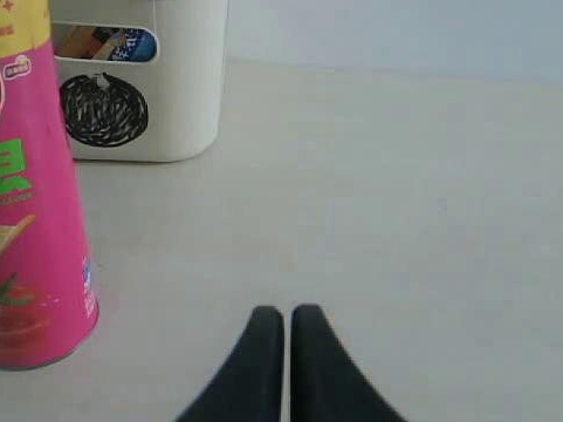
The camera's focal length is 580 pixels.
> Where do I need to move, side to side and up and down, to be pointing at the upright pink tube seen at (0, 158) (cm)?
12.0 centimeters to the left; 0.1 centimeters up.
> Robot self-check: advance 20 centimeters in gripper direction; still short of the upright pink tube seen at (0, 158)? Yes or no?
No.
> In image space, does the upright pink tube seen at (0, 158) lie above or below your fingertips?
Above.
